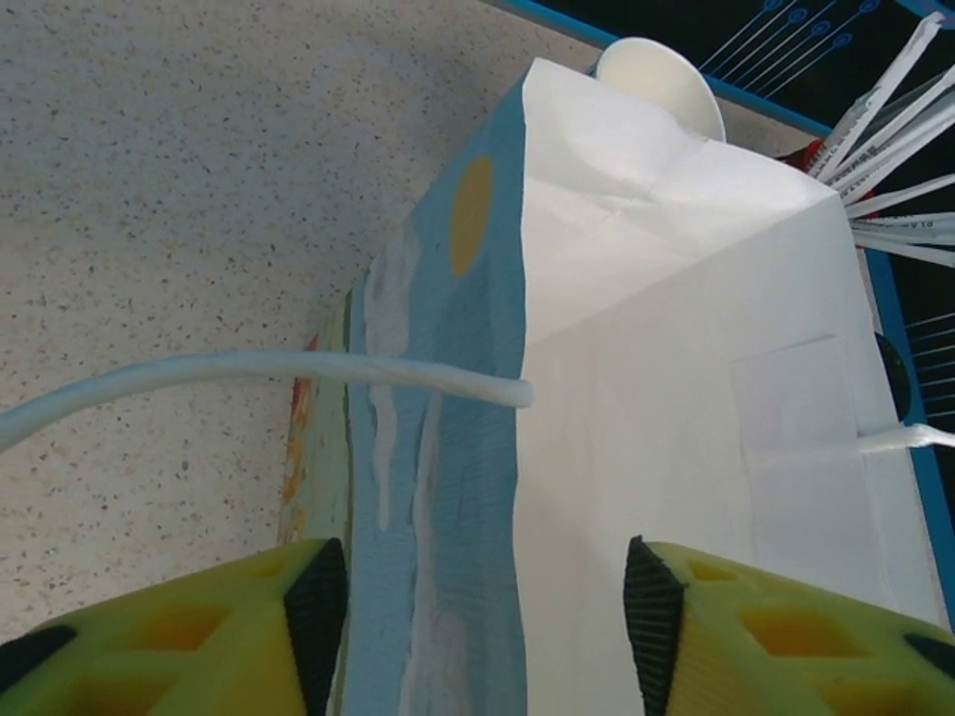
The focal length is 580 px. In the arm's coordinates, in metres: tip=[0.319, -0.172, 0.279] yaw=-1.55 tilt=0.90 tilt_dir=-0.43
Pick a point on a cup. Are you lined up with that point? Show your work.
Cup: at (637, 66)
Spot straight below the gripper: (254, 549)
Error right in the picture ~ 0.141 m
Error up in the picture ~ 0.249 m
Picture right, in the arm's axes = (cos(yaw), sin(yaw)) = (cos(-1.55), sin(-1.55)) = (0.021, -1.000)
Picture up, in the arm's axes = (-sin(yaw), cos(yaw)) = (1.000, 0.021)
Move = error right * picture right + error up * picture up = 0.141 * (0.021, -1.000) + 0.249 * (1.000, 0.021) = (0.252, -0.136) m
Target = tip + move = (0.319, -0.172) + (0.252, -0.136) = (0.571, -0.308) m
Distance to move = sqrt(0.252**2 + (-0.136)**2) = 0.286 m
Lined up (within 0.02 m)? 0.286 >= 0.02, so no
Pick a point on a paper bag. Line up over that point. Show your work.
Paper bag: at (642, 267)
Spot straight below the gripper: (254, 549)
Error right in the picture ~ 0.099 m
Error up in the picture ~ 0.105 m
Picture right, in the arm's axes = (cos(yaw), sin(yaw)) = (cos(-1.55), sin(-1.55)) = (0.021, -1.000)
Picture up, in the arm's axes = (-sin(yaw), cos(yaw)) = (1.000, 0.021)
Move = error right * picture right + error up * picture up = 0.099 * (0.021, -1.000) + 0.105 * (1.000, 0.021) = (0.107, -0.097) m
Target = tip + move = (0.319, -0.172) + (0.107, -0.097) = (0.426, -0.269) m
Distance to move = sqrt(0.107**2 + (-0.097)**2) = 0.144 m
Already lined up (within 0.02 m)? 0.144 >= 0.02, so no
